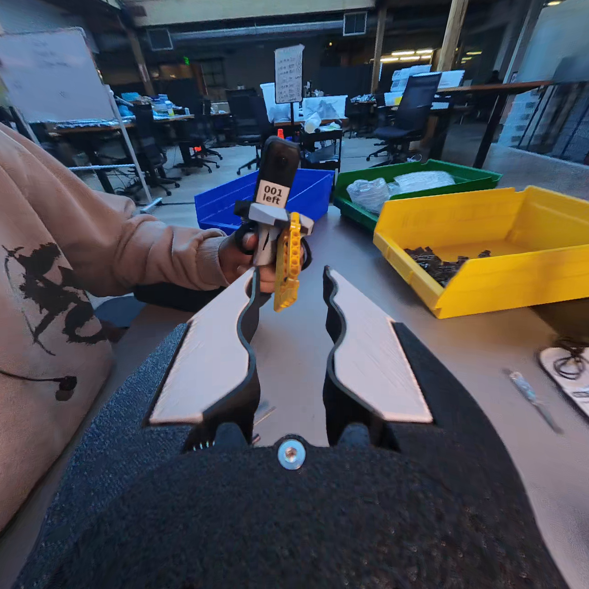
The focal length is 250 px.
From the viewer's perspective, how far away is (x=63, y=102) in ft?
7.430

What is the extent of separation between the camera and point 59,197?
297 mm

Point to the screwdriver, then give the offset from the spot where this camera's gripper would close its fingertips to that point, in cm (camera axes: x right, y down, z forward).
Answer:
(530, 398), offset (23.5, 11.8, 9.3)

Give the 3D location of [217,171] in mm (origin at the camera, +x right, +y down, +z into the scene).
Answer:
(-1311, -2105, 4234)

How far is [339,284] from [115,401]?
0.092 meters

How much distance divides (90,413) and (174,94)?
6011mm

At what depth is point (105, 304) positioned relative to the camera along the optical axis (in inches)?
18.70

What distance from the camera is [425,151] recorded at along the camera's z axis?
396.4 centimetres

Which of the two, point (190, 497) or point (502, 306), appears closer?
point (190, 497)

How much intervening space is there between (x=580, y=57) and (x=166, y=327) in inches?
238.99

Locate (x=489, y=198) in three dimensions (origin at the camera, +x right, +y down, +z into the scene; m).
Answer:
(0.357, -0.176, 0.451)

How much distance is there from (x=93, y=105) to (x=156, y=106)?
1.954 m

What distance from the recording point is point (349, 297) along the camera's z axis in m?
0.108

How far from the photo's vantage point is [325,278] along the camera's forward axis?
0.129 meters

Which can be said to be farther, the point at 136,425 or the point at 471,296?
the point at 471,296

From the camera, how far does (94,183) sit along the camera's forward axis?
11.973 ft

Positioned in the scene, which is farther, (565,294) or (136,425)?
(565,294)

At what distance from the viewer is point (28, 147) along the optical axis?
294mm
